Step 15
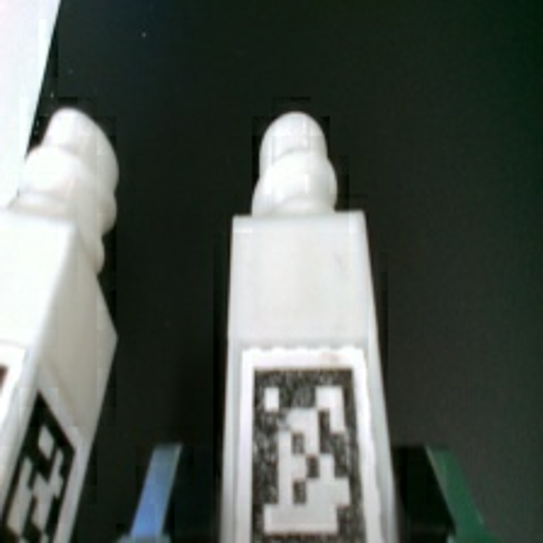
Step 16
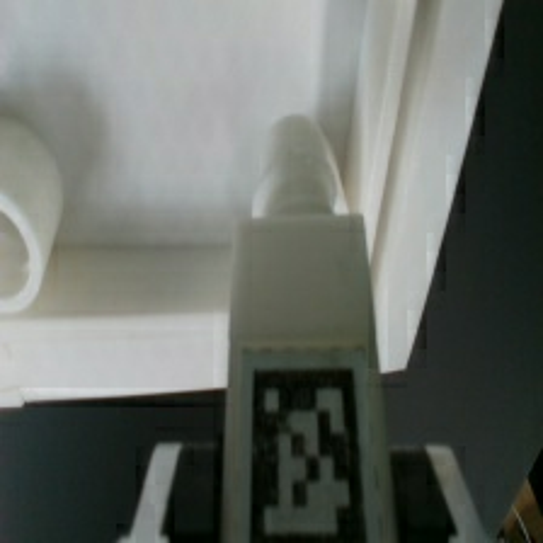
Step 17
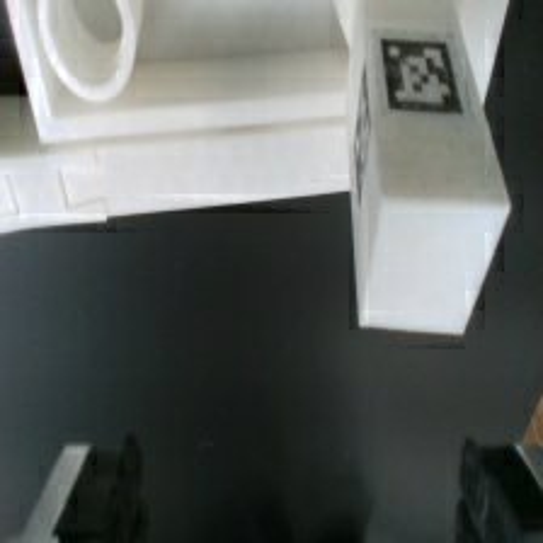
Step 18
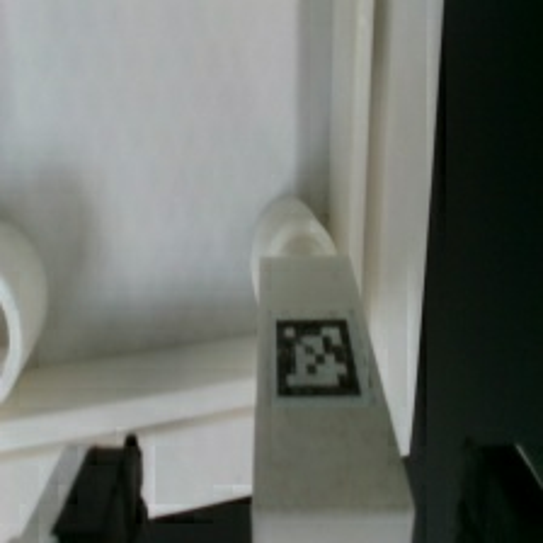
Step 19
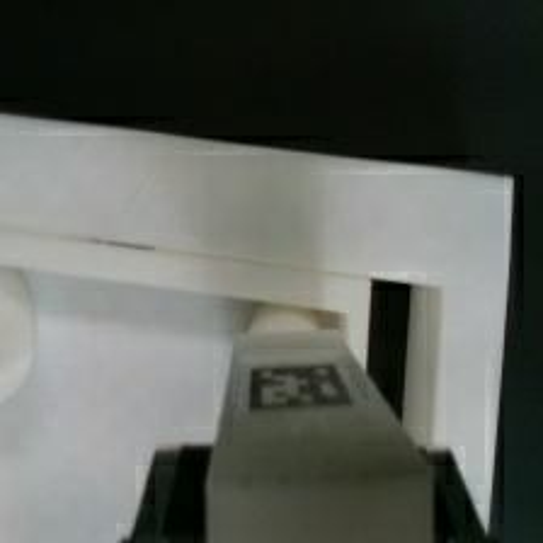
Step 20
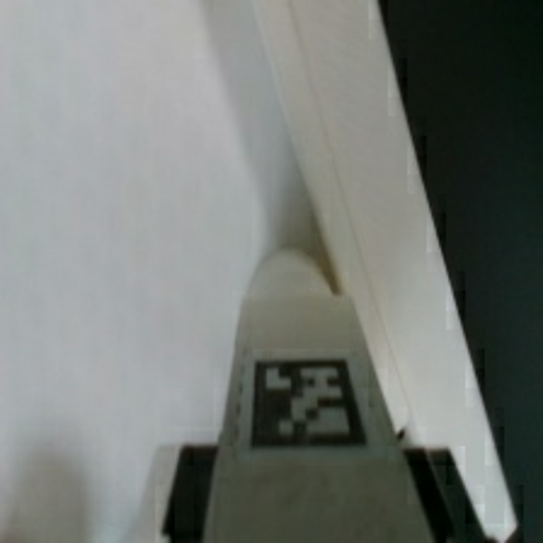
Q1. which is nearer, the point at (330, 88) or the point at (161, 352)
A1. the point at (330, 88)

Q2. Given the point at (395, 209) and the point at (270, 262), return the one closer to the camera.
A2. the point at (395, 209)

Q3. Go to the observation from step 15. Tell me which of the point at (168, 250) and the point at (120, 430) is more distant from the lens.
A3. the point at (168, 250)

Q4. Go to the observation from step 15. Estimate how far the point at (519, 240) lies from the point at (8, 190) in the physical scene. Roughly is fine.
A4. 7 inches

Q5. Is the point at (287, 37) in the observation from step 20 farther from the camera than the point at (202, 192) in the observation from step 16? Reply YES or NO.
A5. NO

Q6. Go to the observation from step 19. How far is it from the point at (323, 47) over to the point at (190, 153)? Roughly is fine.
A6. 2 inches

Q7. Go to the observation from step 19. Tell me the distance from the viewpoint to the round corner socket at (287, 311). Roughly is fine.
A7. 5 inches

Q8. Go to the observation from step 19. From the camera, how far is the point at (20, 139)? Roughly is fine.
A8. 5 inches

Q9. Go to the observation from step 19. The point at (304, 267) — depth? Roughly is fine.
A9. 5 inches

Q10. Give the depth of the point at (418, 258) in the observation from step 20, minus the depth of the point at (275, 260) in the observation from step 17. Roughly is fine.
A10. -5 inches

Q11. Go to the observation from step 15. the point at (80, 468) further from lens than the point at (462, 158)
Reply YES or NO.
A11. NO

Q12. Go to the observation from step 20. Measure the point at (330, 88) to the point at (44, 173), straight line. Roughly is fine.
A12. 4 inches

